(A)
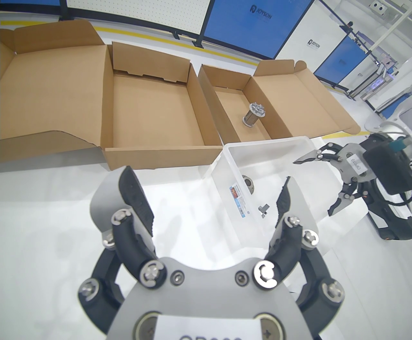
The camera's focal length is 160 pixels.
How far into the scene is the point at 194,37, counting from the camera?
approximately 160 centimeters

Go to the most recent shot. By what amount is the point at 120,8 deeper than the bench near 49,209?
approximately 98 centimeters

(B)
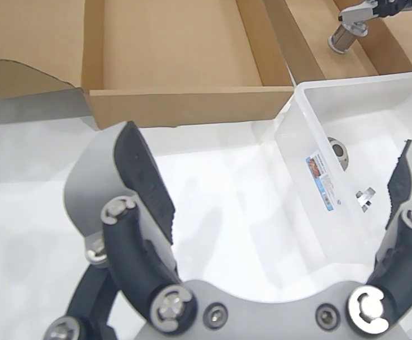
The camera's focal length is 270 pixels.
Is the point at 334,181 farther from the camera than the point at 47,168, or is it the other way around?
the point at 47,168

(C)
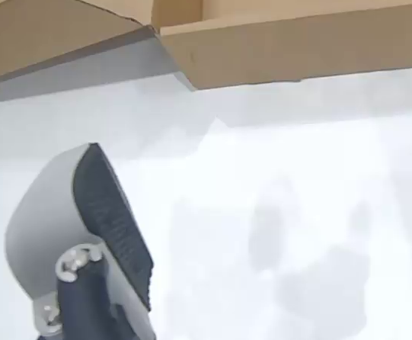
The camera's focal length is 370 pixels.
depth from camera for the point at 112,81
approximately 31 centimeters

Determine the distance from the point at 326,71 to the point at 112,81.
approximately 17 centimeters

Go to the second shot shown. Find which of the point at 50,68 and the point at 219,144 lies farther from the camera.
the point at 219,144

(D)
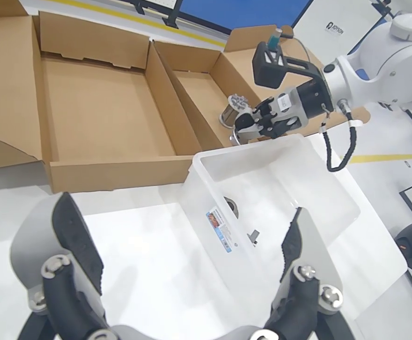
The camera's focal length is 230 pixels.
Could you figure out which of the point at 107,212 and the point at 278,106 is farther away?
the point at 278,106

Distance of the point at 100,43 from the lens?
approximately 43 centimeters

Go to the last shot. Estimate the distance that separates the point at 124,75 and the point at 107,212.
approximately 32 centimeters

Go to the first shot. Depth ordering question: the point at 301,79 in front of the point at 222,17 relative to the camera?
yes

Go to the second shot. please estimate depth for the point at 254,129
approximately 35 centimeters

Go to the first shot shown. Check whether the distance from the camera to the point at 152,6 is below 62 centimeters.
no

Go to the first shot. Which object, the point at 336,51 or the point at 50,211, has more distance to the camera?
the point at 336,51

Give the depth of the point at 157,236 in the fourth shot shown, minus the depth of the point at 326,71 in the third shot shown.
7 centimeters

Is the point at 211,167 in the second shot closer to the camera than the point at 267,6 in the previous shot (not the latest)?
no

